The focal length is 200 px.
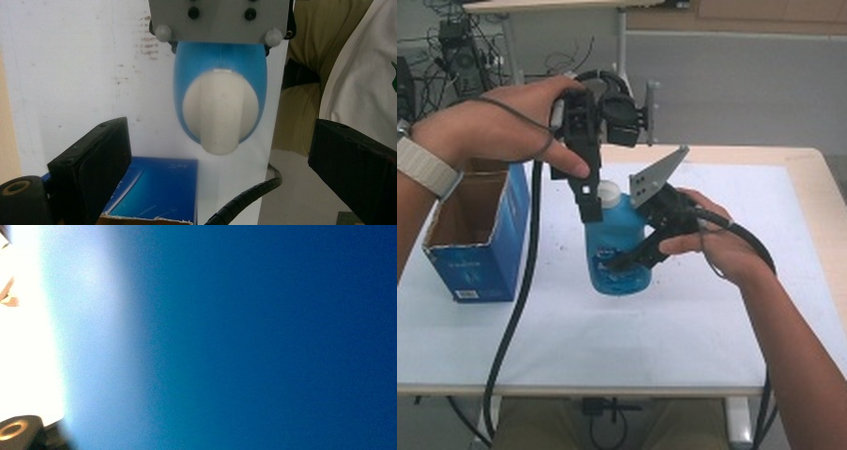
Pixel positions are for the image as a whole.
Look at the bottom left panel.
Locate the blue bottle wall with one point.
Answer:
(262,337)

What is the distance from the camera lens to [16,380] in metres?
0.32

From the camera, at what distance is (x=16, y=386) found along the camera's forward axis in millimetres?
316

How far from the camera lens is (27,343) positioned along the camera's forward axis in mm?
370

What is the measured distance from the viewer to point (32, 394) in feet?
1.05
